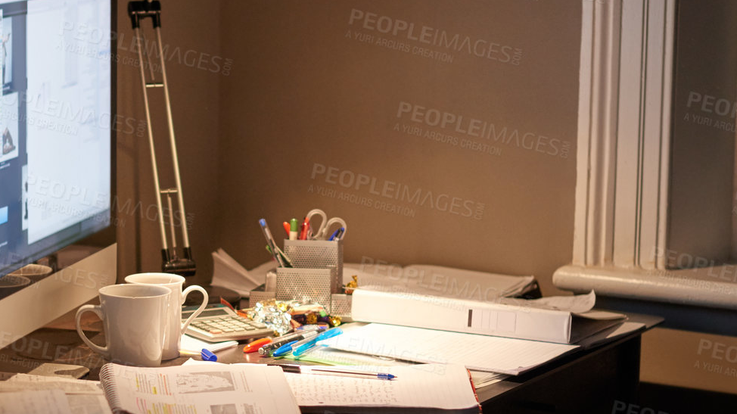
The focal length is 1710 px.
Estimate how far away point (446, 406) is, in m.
1.93
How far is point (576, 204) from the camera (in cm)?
264.9
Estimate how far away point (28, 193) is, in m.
2.03
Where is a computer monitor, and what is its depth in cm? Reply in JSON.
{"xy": [7, 157], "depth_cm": 196.6}
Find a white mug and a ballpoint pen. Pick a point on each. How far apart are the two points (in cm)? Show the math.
White mug: at (129, 323), depth: about 206.3 cm
Ballpoint pen: at (331, 370), depth: about 207.9 cm
Difference across the image: about 25.1 cm
Depth difference = 207.9 - 206.3 = 1.6 cm
Distance = sqrt(difference across the image^2 + depth difference^2) = sqrt(25.1^2 + 1.6^2) = 25.2 cm
